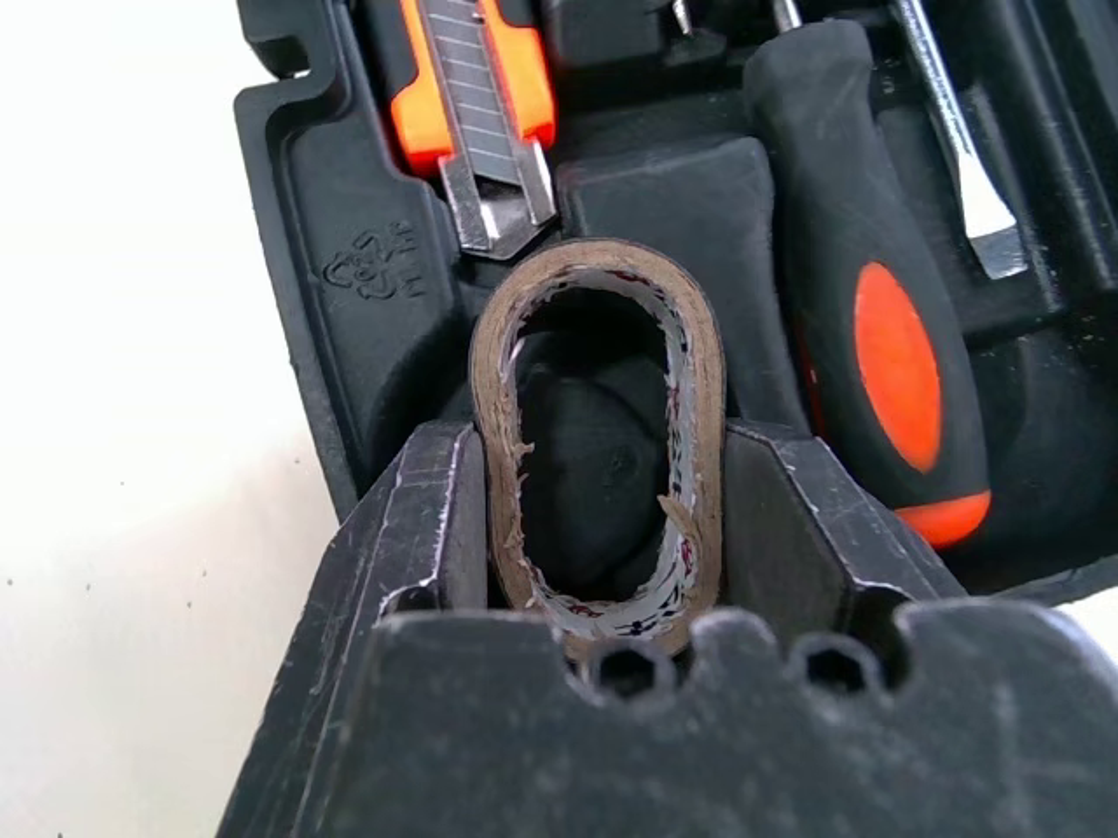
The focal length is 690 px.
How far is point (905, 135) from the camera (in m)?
0.127
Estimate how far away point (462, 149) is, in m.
0.120
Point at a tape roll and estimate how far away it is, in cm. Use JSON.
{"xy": [682, 589], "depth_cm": 9.4}
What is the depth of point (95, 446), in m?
0.123
